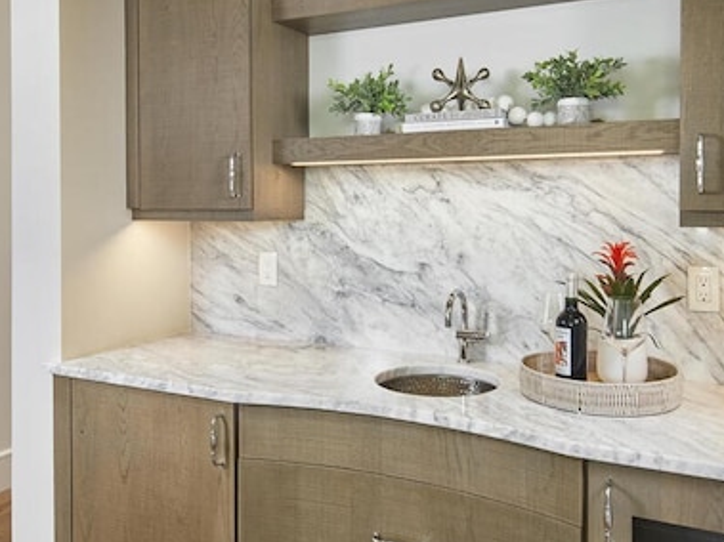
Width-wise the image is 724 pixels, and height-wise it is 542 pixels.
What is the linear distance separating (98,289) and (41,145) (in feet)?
1.56

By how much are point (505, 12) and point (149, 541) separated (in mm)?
1872

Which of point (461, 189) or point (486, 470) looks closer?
point (486, 470)

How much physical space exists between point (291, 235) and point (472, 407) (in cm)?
112

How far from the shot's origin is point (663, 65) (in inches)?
76.8

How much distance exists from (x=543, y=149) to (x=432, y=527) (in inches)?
38.8

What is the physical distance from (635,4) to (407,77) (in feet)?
2.31

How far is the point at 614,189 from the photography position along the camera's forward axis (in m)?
2.01

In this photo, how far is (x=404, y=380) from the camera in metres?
2.13

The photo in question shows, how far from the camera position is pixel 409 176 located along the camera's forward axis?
2.33 meters

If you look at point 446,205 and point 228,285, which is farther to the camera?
point 228,285

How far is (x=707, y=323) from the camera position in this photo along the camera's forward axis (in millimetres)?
1918

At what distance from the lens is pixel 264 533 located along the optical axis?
6.09 feet

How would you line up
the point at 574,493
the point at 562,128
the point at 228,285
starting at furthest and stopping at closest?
the point at 228,285, the point at 562,128, the point at 574,493

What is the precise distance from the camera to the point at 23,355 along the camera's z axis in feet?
7.49

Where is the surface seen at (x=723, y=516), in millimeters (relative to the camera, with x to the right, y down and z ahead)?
(688, 468, 1339)

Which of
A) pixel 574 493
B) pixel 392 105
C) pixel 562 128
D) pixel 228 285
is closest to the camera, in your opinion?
pixel 574 493

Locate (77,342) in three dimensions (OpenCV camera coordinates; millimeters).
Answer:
(-891, 225, 2237)

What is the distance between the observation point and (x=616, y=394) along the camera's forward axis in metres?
1.58

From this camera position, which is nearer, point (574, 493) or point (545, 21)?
point (574, 493)

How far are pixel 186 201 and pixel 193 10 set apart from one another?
599 millimetres

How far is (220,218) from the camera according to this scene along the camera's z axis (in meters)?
2.27

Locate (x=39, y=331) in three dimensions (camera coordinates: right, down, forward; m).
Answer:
(-1.01, 0.19, 2.24)
